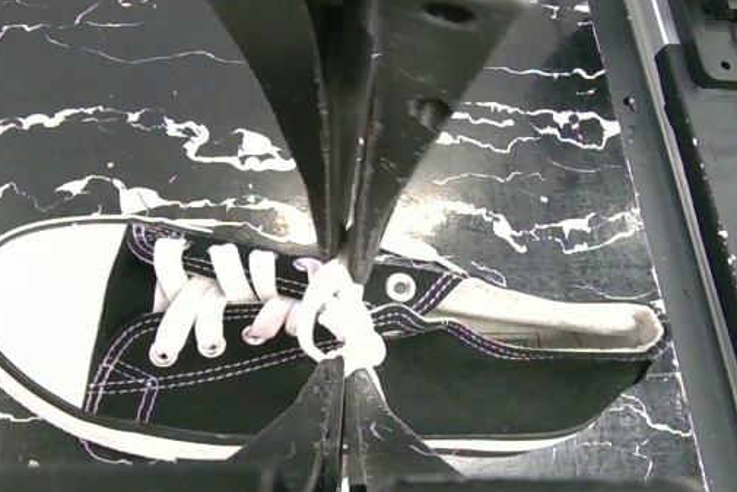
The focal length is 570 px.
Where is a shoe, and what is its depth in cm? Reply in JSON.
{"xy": [80, 308], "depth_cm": 19.8}
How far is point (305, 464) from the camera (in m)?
0.082
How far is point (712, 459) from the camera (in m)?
0.264
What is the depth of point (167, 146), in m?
0.272
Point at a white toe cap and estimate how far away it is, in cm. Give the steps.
Pixel: (38, 286)
Edge pixels: (20, 370), (56, 224)
Size in the image = sqrt((56 - 20)^2 + (370 - 224)^2) = 150 px
Physical size: about 5.4 cm
Distance from the camera = focal length * physical size / size in the image = 570 * 5.4 / 150 = 20.5 cm
